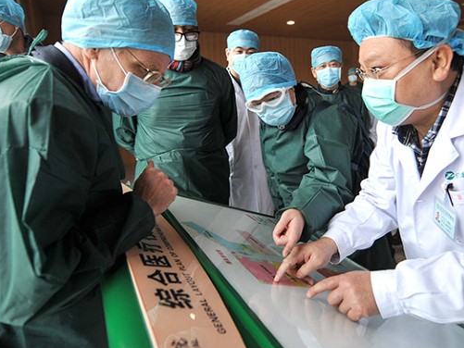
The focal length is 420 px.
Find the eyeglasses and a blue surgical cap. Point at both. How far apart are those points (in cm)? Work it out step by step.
Eyeglasses: at (383, 69), depth ≈ 85.0 cm
Blue surgical cap: at (413, 22), depth ≈ 78.9 cm
Difference in the image plane ≈ 8.3 cm
Depth difference = 85.0 - 78.9 = 6.1 cm
Total distance = √(difference in the image plane² + depth difference²) = √(8.3² + 6.1²) = 10.3 cm
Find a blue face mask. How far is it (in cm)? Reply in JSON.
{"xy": [387, 96], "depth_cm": 84.8}
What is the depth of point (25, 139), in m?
0.576
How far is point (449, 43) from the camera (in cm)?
82.2
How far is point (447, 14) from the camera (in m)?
0.791
